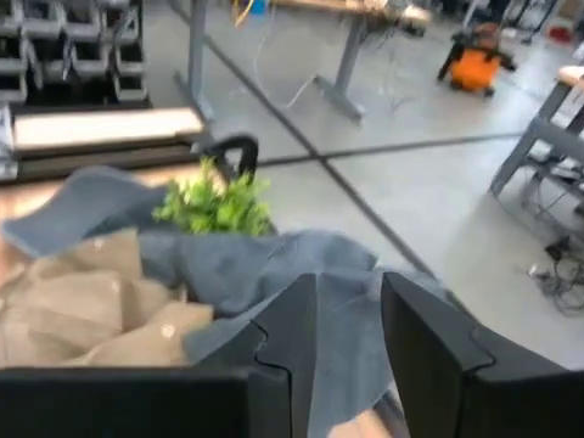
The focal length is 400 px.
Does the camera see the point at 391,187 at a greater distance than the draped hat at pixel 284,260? yes
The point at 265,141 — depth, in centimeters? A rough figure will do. It's roughly 247 cm from the lens.
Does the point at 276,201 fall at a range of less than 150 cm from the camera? no
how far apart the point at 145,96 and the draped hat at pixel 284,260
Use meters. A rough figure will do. About 2.21 m, straight-line.
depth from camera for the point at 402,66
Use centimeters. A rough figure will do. The depth is 424 cm.
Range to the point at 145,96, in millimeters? 2253 mm or so.
